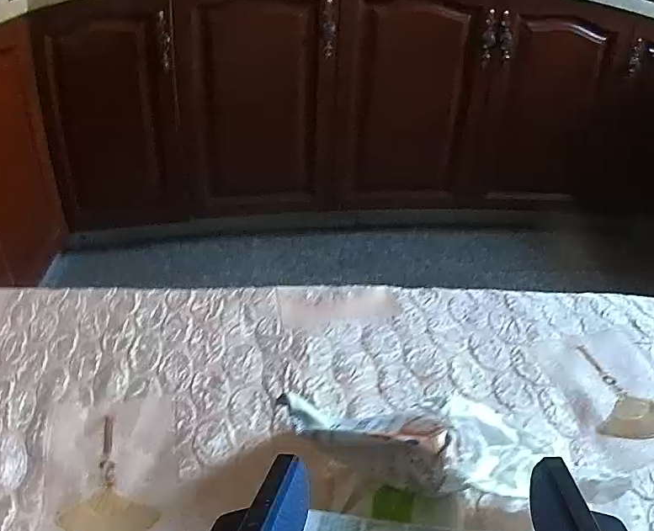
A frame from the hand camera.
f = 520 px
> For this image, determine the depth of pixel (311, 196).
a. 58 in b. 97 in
a. 58 in
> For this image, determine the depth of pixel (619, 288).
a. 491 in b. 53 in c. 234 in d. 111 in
b. 53 in
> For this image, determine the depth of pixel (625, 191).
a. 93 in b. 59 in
b. 59 in
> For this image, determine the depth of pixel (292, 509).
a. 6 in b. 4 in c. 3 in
b. 4 in
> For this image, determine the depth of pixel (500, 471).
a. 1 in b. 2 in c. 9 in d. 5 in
c. 9 in
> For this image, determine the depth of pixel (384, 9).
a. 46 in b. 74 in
a. 46 in
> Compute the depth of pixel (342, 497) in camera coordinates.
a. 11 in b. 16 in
a. 11 in
